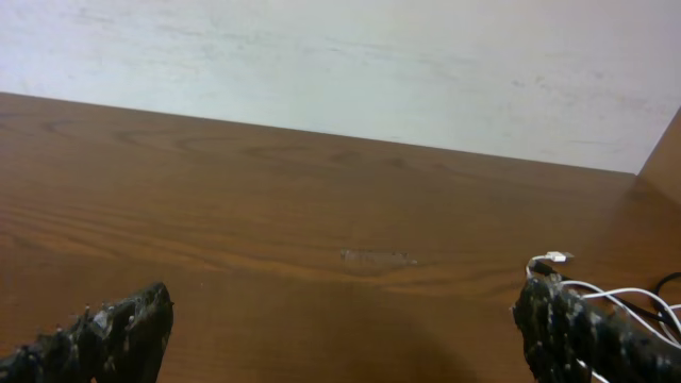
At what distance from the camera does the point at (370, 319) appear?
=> Around 11.5 inches.
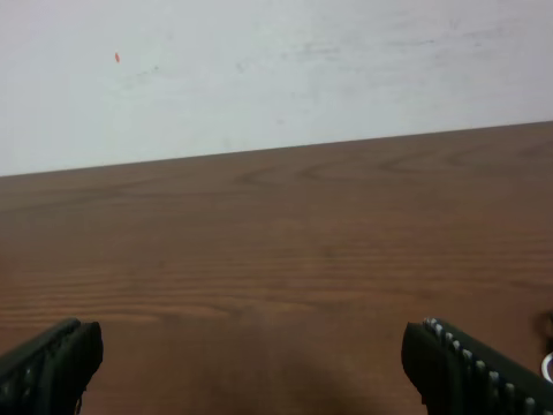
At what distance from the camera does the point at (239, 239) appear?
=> Around 16.2 inches.
